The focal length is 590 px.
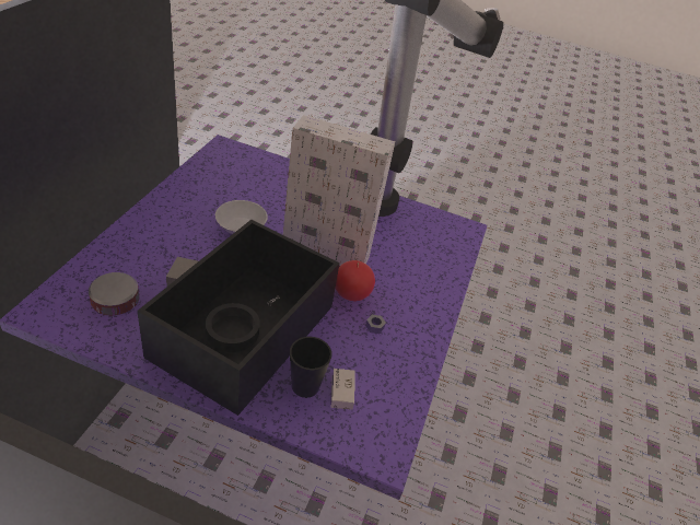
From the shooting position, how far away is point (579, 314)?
238.5cm

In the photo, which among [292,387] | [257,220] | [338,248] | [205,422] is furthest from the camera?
[205,422]

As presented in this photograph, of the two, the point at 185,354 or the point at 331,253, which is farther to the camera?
the point at 331,253

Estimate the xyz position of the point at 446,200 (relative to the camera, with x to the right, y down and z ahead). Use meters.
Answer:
(0.471, -0.301, 2.848)

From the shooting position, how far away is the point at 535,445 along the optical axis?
6.207 feet

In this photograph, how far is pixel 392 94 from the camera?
3.897 feet

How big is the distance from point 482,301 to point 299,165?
1.433m

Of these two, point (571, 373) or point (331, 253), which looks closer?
point (331, 253)

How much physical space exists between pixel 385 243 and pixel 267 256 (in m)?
0.300

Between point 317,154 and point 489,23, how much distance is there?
1.683 feet

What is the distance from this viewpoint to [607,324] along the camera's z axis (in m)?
2.366

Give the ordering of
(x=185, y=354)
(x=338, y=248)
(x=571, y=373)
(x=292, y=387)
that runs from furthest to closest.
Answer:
(x=571, y=373) → (x=338, y=248) → (x=292, y=387) → (x=185, y=354)

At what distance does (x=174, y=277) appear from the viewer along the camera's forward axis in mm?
1076

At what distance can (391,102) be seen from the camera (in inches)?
47.31

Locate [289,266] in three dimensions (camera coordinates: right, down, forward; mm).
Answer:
(-118, 7, 1140)

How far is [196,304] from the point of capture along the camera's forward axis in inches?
42.11

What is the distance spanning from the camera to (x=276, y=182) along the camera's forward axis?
1.441m

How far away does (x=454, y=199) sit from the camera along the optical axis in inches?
112.79

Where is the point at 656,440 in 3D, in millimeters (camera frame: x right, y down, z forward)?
(1037, 601, 1978)

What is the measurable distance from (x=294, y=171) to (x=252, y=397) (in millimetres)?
435

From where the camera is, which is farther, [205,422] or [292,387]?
[205,422]

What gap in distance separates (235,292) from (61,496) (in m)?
0.646

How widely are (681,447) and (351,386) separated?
5.040ft
